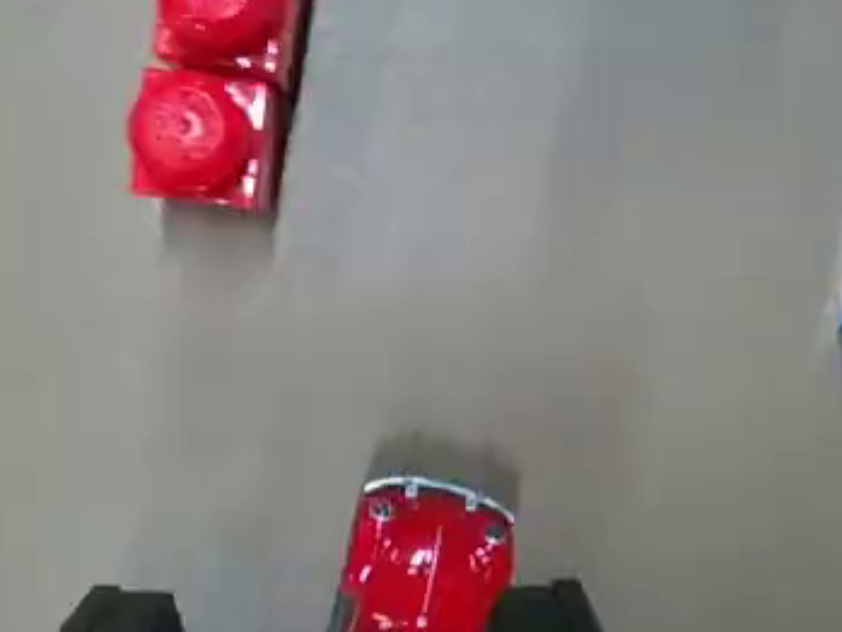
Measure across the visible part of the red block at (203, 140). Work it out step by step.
Actual size ≈ 2.8 cm
Edges: (195, 201), (212, 76)
Size in the image = sqrt((212 - 195)^2 + (201 - 76)^2) = 126 px
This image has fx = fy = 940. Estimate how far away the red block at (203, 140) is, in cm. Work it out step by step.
Distance from the camera = focal length * actual size / size in the image = 940 * 2.8 / 126 = 20.9 cm
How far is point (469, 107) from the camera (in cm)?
26.2
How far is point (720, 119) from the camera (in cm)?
26.4
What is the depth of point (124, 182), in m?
0.261
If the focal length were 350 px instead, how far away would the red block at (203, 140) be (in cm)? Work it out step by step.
Distance from the camera = focal length * actual size / size in the image = 350 * 2.8 / 126 = 7.8 cm
